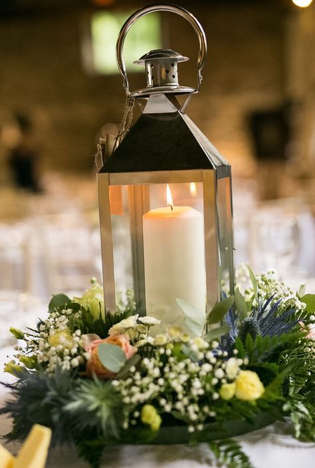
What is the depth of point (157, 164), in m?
1.328
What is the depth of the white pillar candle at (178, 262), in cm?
132.8
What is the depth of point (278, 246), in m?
2.653
